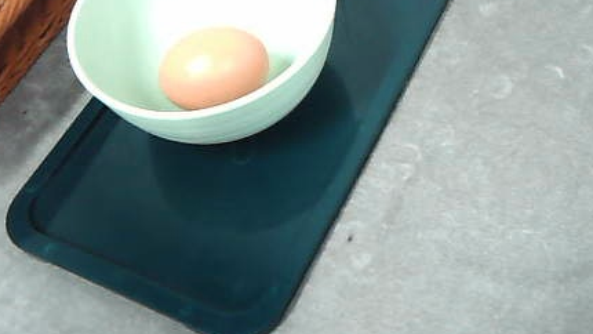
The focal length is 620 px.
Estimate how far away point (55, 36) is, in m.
0.399
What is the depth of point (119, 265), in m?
0.311
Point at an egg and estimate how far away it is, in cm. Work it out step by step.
Position in the image: (217, 65)
Edge pixels: (161, 83), (265, 48)
Apparent span = sqrt((265 - 161)^2 + (83 - 48)^2) = 110 px
Actual span: about 5.8 cm
Distance from the camera = focal length * actual span / apparent span = 620 * 5.8 / 110 = 32.7 cm
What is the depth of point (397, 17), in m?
0.363
